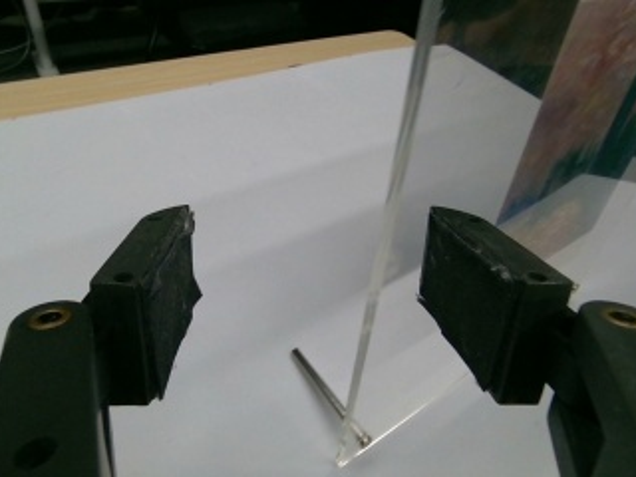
(1) Can you tell how far the surface at <253, 354> is from the camera in cm?
Solution: approximately 26.7 centimeters
(2) Who is nearer to the camera, the surface at <545, 66> or the surface at <303, 72>?
Solution: the surface at <545, 66>
(3) How far from the camera would you say the surface at <229, 128> is in cm?
Solution: approximately 42.3 centimeters
(4) please estimate depth for the surface at <541, 58>
Answer in cm.
Solution: approximately 15.0 centimeters
(5) How far would I have to move to get from the surface at <472, 221> to the surface at <253, 354> in a straight line in cm?
Solution: approximately 19.7 centimeters
